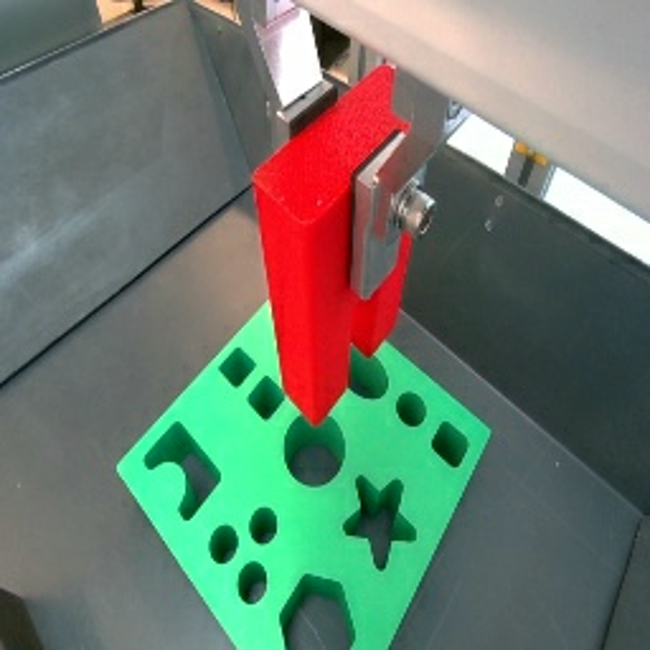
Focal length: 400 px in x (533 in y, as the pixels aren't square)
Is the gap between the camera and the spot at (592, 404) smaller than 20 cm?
no
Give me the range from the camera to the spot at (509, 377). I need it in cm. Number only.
40.9
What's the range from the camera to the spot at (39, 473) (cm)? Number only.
37.7
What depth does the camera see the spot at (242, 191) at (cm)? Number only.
57.1
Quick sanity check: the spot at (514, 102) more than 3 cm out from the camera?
yes
